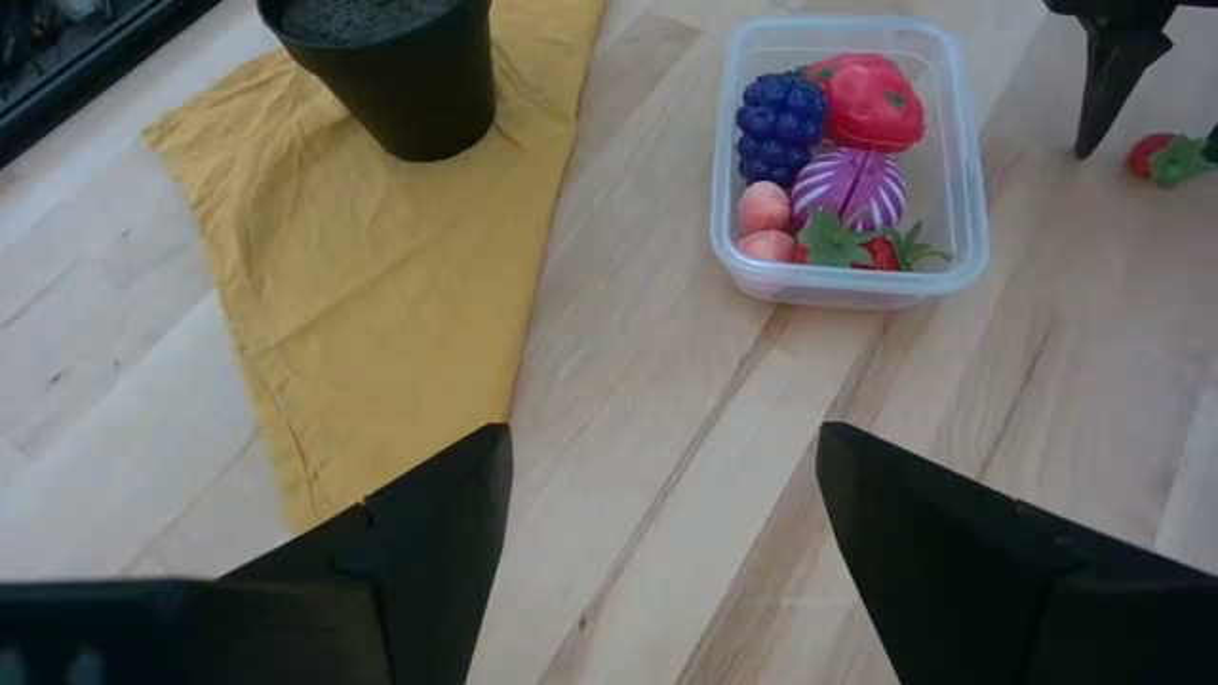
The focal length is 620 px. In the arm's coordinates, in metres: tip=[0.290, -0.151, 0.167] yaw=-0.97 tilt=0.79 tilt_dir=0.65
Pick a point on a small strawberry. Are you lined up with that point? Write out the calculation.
Small strawberry: at (1165, 160)
Where the gripper would land, going straight down: (656, 562)
Error right in the picture ≈ 0.274 m
Error up in the picture ≈ 0.198 m
Picture right, in the arm's axes = (cos(yaw), sin(yaw)) = (cos(-0.97), sin(-0.97)) = (0.565, -0.825)
Picture up, in the arm's axes = (-sin(yaw), cos(yaw)) = (0.825, 0.565)
Move = error right × picture right + error up × picture up = 0.274 × (0.565, -0.825) + 0.198 × (0.825, 0.565) = (0.318, -0.114) m
Target = tip + move = (0.290, -0.151) + (0.318, -0.114) = (0.608, -0.265) m
Distance to move = √(0.318² + (-0.114)²) = 0.338 m
Lined up (within 0.02 m)? 0.338 ≥ 0.02, so no
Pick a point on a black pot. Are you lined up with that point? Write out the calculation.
Black pot: at (412, 82)
Where the gripper would land, going straight down: (656, 562)
Error right in the picture ≈ -0.120 m
Error up in the picture ≈ 0.229 m
Picture right, in the arm's axes = (cos(yaw), sin(yaw)) = (cos(-0.97), sin(-0.97)) = (0.565, -0.825)
Picture up, in the arm's axes = (-sin(yaw), cos(yaw)) = (0.825, 0.565)
Move = error right × picture right + error up × picture up = -0.120 × (0.565, -0.825) + 0.229 × (0.825, 0.565) = (0.121, 0.228) m
Target = tip + move = (0.290, -0.151) + (0.121, 0.228) = (0.411, 0.077) m
Distance to move = √(0.121² + 0.228²) = 0.258 m
Lined up (within 0.02 m)? 0.258 ≥ 0.02, so no
